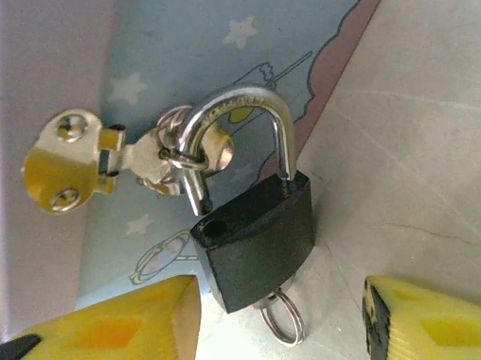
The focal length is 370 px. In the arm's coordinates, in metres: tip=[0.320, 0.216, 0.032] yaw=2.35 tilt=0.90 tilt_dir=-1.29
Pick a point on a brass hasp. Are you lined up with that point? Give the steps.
Brass hasp: pixel (65, 162)
Spot straight below the gripper: (335, 271)
Error right in the picture ~ -0.008 m
Error up in the picture ~ 0.036 m
Picture right, in the arm's axes = (cos(yaw), sin(yaw)) = (cos(2.35), sin(2.35)) = (-0.703, 0.711)
Picture up, in the arm's axes = (-sin(yaw), cos(yaw)) = (-0.711, -0.703)
Move = error right * picture right + error up * picture up = -0.008 * (-0.703, 0.711) + 0.036 * (-0.711, -0.703) = (-0.020, -0.031) m
Goal = tip + move = (0.320, 0.216) + (-0.020, -0.031) = (0.300, 0.185) m
Distance to move = sqrt((-0.020)**2 + (-0.031)**2) = 0.037 m
Lined up (within 0.02 m)? 0.037 >= 0.02, so no
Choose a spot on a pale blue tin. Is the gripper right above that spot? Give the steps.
Pale blue tin: pixel (222, 11)
Spot straight below the gripper: (335, 271)
Error right in the picture ~ 0.009 m, ignoring height (the point only appears left of the landing spot because of the viewpoint)
Error up in the picture ~ 0.063 m
Picture right, in the arm's axes = (cos(yaw), sin(yaw)) = (cos(2.35), sin(2.35)) = (-0.703, 0.711)
Picture up, in the arm's axes = (-sin(yaw), cos(yaw)) = (-0.711, -0.703)
Move = error right * picture right + error up * picture up = 0.009 * (-0.703, 0.711) + 0.063 * (-0.711, -0.703) = (-0.051, -0.038) m
Goal = tip + move = (0.320, 0.216) + (-0.051, -0.038) = (0.269, 0.178) m
Distance to move = sqrt((-0.051)**2 + (-0.038)**2) = 0.064 m
Lined up (within 0.02 m)? 0.064 >= 0.02, so no
